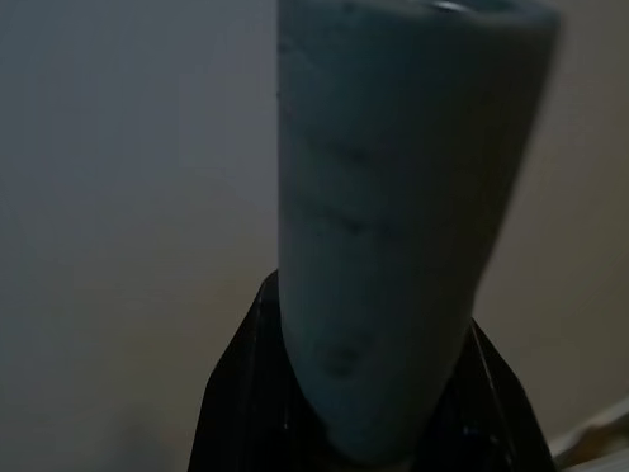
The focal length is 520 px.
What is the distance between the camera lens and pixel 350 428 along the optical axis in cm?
6.8

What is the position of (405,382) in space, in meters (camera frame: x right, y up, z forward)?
(0.011, -0.018, 0.064)

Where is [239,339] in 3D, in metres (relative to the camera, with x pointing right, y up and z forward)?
(-0.011, -0.015, 0.074)

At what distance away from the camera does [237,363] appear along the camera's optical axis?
2.77 inches

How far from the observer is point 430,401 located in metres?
0.069

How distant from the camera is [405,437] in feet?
0.231

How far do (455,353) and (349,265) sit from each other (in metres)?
0.023

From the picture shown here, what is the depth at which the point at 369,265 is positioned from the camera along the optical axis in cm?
5.5

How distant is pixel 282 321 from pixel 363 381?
1.4 centimetres

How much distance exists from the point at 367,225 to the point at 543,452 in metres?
0.038

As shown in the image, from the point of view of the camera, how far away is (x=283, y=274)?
67mm

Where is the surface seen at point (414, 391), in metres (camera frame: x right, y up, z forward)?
(0.013, -0.019, 0.066)

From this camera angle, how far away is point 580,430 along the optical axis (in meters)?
0.638

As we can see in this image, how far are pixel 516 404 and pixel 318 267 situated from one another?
0.034 metres

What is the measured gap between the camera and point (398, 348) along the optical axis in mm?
61

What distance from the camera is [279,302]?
7.5 cm

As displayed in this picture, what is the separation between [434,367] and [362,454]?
0.017m

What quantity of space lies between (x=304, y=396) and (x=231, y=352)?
0.49 inches
